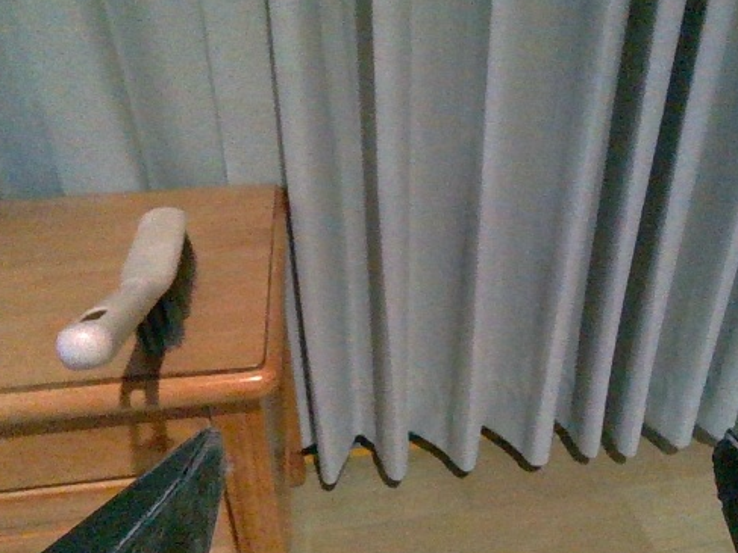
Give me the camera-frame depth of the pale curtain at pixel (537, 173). 82.4cm
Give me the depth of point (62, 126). 73.4cm
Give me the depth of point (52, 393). 42.0cm
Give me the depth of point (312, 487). 100.7cm
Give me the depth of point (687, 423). 101.5cm
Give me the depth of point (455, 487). 97.2cm
